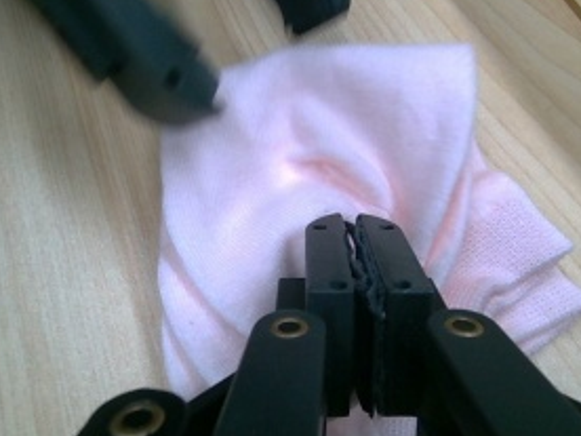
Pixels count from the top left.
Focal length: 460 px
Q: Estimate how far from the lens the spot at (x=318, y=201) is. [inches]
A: 4.0 in.
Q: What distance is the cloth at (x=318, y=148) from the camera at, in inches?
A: 4.2 in.
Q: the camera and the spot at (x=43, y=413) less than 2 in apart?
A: No.
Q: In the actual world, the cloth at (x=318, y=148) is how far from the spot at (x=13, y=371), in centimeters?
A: 8.9 cm.
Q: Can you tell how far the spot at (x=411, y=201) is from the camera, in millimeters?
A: 101 mm.
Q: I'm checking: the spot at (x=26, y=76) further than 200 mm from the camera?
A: No.
